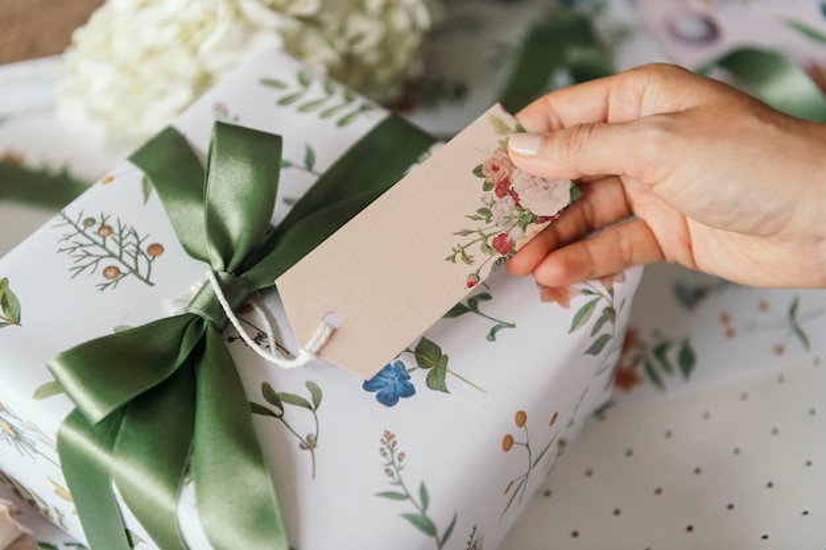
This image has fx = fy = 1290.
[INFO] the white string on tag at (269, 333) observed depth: 51.4 centimetres
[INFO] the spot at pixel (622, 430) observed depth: 62.3 centimetres
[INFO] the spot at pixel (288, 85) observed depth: 61.1 centimetres
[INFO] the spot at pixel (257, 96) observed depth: 60.5 centimetres
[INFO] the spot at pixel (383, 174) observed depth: 58.1 centimetres
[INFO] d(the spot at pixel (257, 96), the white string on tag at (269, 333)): 14.1 centimetres
